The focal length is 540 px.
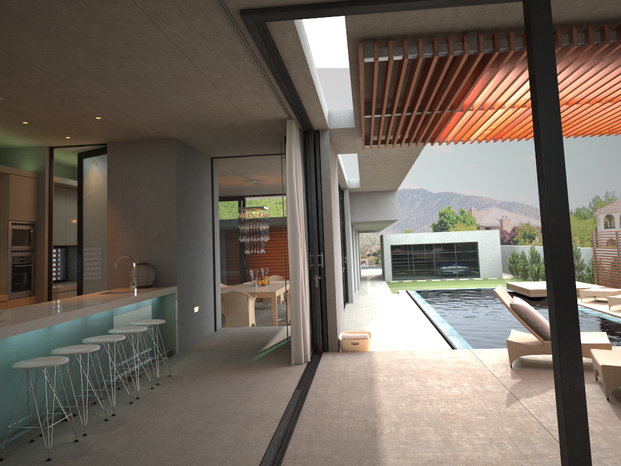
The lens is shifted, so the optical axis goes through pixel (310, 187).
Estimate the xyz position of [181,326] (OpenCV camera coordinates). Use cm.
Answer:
(-178, 191, 741)

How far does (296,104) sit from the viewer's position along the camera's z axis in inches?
230

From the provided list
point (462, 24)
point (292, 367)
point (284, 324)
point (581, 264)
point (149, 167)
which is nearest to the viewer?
point (462, 24)

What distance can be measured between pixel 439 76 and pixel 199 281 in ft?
17.2

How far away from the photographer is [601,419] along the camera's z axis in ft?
13.4

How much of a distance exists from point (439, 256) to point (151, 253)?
26.6 metres

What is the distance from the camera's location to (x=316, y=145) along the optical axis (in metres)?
7.33

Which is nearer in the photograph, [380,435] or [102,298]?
[380,435]

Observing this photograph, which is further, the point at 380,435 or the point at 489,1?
the point at 380,435

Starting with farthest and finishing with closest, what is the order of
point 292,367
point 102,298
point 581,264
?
point 581,264, point 292,367, point 102,298

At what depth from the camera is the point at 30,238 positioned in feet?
24.4

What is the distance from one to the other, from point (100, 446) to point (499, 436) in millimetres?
2870

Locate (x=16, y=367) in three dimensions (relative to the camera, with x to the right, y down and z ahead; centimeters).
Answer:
(-207, 126, 377)

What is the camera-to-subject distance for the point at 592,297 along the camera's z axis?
47.1ft

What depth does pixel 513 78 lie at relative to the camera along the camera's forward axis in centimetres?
471

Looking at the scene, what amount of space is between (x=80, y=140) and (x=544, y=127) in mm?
6293

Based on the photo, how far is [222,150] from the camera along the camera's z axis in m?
8.68

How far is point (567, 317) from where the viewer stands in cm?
299

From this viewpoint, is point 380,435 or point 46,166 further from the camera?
point 46,166

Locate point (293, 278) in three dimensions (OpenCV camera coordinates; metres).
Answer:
(-0.21, 1.08, 6.41)

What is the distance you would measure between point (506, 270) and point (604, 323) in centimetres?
2541

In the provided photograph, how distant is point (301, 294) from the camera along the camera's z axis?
6.47 metres

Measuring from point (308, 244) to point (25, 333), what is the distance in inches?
152
